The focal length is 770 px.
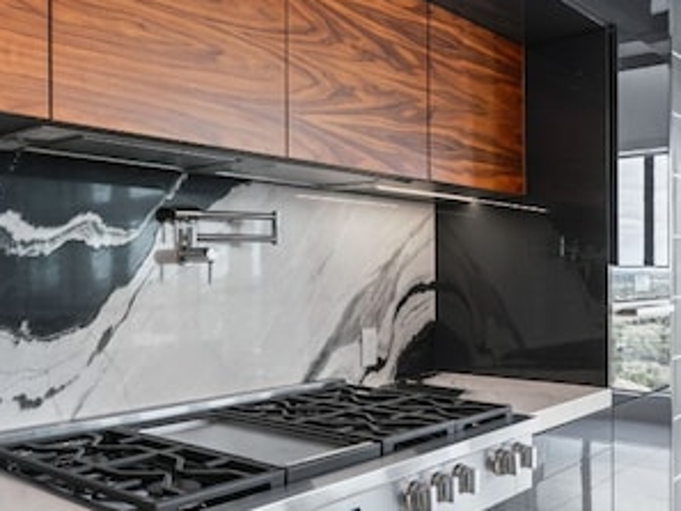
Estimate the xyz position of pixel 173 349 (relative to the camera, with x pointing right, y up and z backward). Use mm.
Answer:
(-440, -246, -1984)

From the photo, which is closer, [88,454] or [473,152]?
[88,454]

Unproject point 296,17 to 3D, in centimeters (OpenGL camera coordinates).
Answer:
(-11, 57, -185)

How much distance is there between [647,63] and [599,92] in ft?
1.11

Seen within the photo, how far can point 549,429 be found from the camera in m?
2.22

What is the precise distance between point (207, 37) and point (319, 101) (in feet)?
1.22

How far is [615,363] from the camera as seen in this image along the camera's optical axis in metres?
2.64

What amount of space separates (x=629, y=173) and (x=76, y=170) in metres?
1.90

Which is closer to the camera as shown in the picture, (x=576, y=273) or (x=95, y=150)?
(x=95, y=150)

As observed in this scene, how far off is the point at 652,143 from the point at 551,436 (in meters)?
1.30

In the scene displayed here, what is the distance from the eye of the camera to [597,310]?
262cm

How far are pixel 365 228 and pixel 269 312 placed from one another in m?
0.53

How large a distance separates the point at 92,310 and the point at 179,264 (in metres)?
0.29

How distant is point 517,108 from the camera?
278 cm

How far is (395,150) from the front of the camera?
216cm

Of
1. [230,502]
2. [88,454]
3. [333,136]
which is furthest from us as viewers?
[333,136]

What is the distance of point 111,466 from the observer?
142 cm

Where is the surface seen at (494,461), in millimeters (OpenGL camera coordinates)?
(374, -510, -1922)

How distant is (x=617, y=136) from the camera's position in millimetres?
2680

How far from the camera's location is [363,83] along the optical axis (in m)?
2.05

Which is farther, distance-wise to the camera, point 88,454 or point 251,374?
point 251,374

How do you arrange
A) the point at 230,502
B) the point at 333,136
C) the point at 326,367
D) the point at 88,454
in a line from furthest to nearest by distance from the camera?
the point at 326,367
the point at 333,136
the point at 88,454
the point at 230,502

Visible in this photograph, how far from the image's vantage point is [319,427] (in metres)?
1.86
